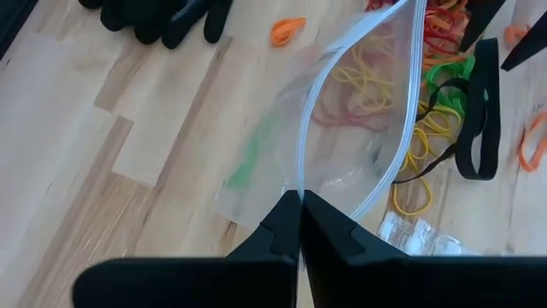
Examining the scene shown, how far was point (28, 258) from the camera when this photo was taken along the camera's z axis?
23.8 cm

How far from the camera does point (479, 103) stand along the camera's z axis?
0.28 m

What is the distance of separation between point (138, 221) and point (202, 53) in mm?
177

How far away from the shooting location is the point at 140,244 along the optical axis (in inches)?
9.82

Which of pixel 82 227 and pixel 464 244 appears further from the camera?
pixel 464 244

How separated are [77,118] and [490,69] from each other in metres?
0.42

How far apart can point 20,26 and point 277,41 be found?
0.830 ft

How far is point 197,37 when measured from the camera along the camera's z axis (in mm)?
288

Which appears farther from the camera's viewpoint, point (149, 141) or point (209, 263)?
point (149, 141)

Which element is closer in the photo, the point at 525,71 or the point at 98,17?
the point at 98,17

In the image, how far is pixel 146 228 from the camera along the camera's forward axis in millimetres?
252

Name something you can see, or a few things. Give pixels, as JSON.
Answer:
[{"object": "clear plastic zip bag", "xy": [343, 120]}]

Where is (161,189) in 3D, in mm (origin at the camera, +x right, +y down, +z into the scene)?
(-106, 31, 259)

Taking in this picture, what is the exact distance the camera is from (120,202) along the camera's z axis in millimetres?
254

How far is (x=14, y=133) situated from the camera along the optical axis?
0.25m

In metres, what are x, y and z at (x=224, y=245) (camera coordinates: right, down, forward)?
(-0.047, 0.083, 0.256)

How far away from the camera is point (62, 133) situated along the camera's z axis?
258 millimetres

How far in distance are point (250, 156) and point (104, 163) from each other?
0.449ft
